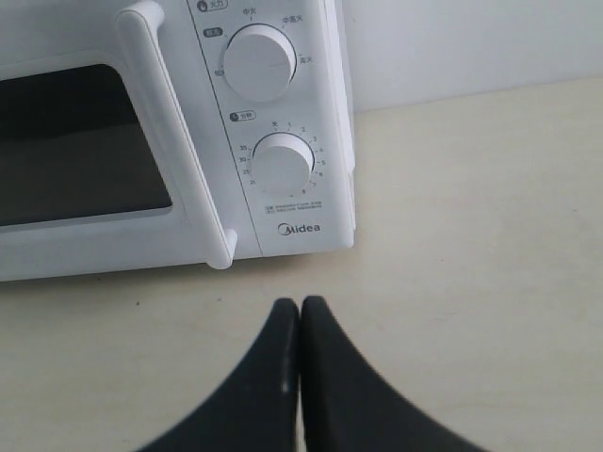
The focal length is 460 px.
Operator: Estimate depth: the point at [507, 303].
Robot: 13 inches
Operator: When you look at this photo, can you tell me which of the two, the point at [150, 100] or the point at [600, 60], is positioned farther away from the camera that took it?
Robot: the point at [600, 60]
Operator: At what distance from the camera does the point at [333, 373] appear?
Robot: 3 inches
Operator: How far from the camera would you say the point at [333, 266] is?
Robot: 16 inches
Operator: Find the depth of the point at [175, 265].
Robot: 18 inches
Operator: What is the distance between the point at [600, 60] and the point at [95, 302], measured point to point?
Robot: 26 inches
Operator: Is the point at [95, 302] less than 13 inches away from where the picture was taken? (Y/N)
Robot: N
